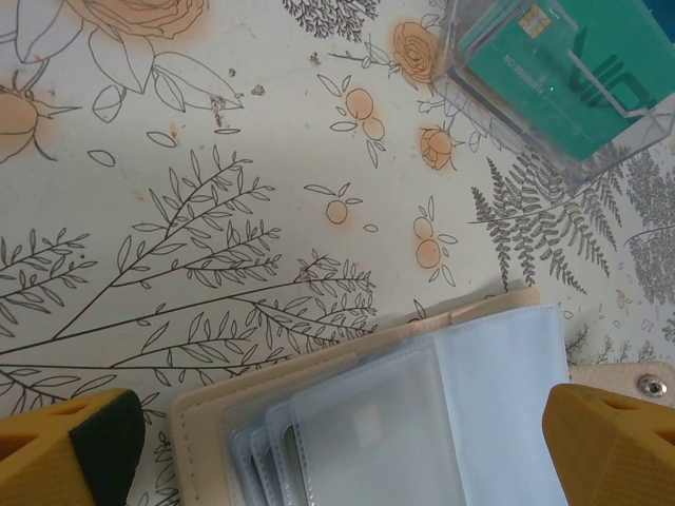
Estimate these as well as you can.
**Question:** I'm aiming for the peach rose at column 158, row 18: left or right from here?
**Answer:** Left

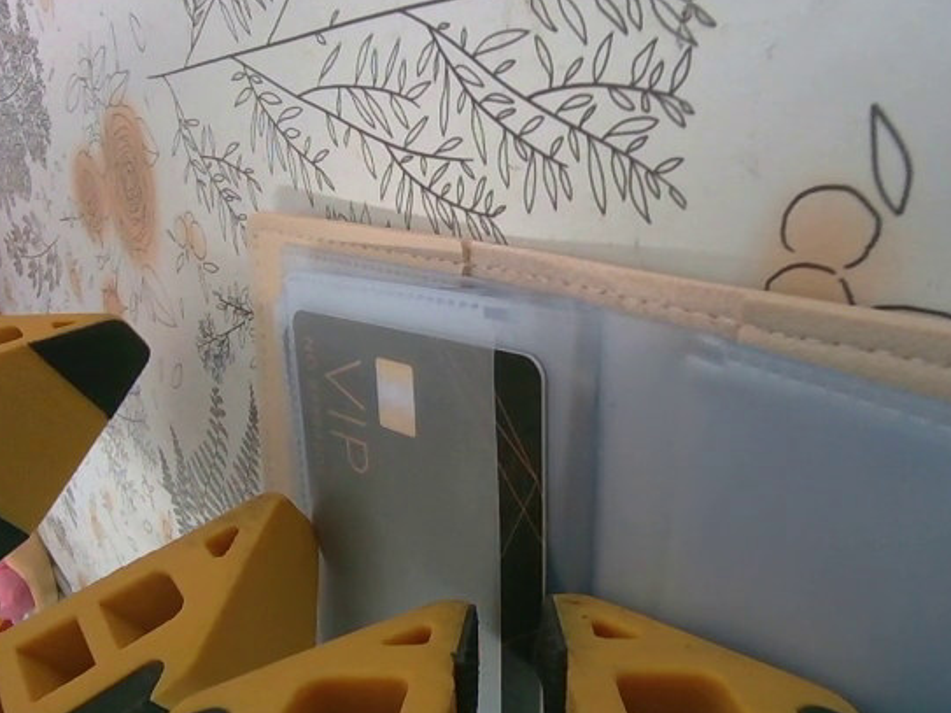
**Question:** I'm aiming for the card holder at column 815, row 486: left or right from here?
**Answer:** Right

